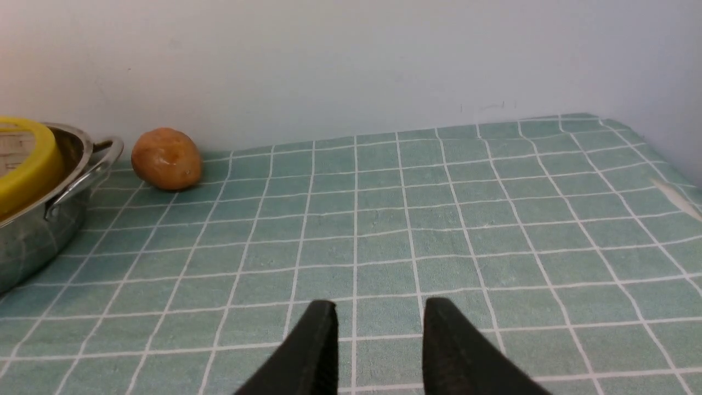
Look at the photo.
The pot near (32, 230) sits 39 cm from the camera.
In camera coordinates, the spot at pixel (199, 82) has a depth of 54 cm.
In camera coordinates, the spot at pixel (574, 27) has a depth of 52 cm.
